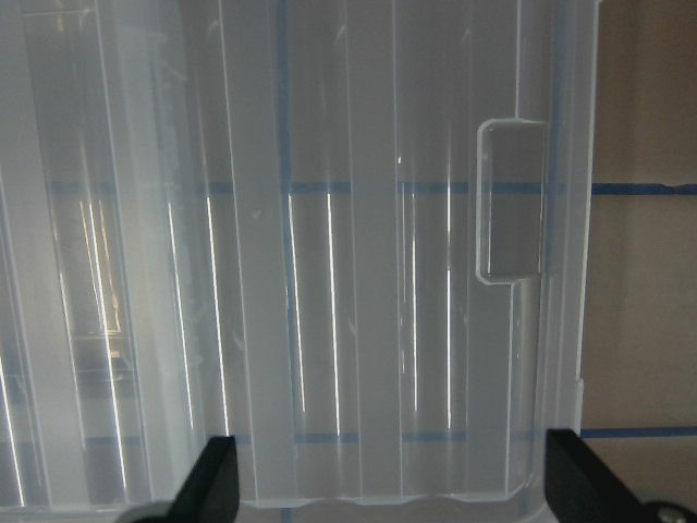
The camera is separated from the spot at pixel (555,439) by 14 cm.
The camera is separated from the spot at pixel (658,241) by 46 cm.
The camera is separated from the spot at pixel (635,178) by 45 cm.
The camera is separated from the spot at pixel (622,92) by 44 cm.
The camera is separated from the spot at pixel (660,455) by 51 cm.
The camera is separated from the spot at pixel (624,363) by 49 cm.
